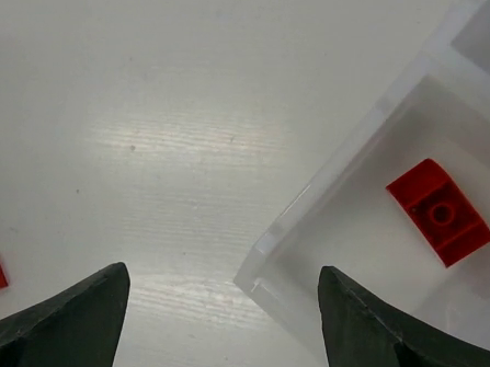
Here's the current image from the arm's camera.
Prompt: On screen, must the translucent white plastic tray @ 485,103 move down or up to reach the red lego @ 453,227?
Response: Down

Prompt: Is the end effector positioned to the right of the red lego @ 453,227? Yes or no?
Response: No

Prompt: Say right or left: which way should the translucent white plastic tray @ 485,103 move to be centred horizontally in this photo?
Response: Left

